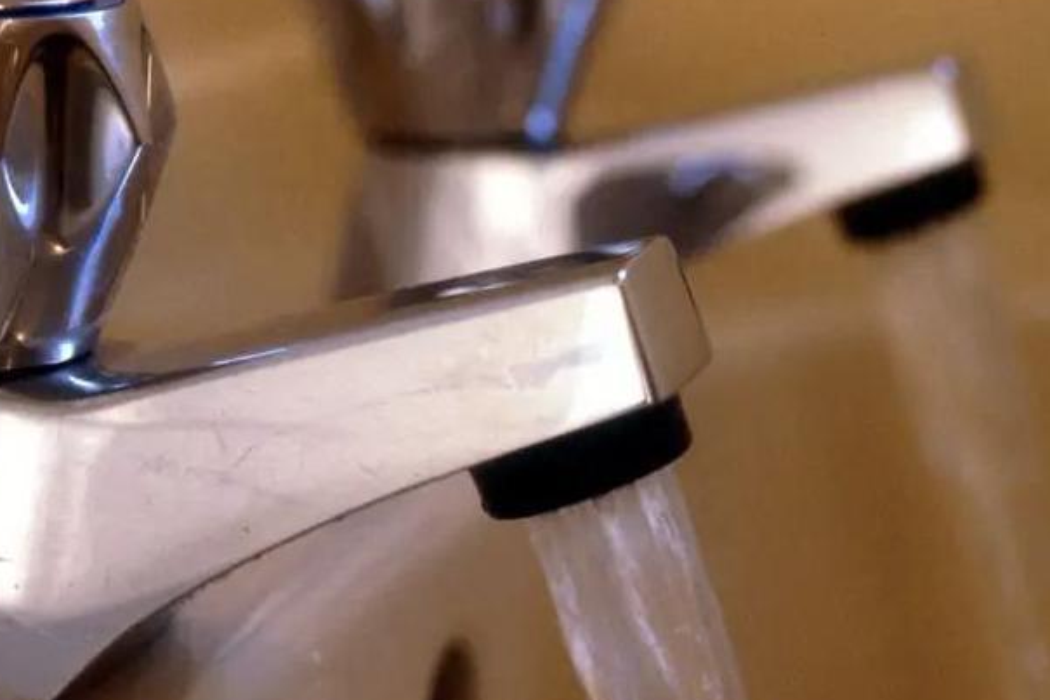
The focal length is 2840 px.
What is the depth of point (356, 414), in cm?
31.6
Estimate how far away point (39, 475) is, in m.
0.32
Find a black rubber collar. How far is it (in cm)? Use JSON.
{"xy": [584, 462], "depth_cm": 32.0}
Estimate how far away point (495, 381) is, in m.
0.32
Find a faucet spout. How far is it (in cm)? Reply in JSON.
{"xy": [174, 469], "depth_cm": 31.8}
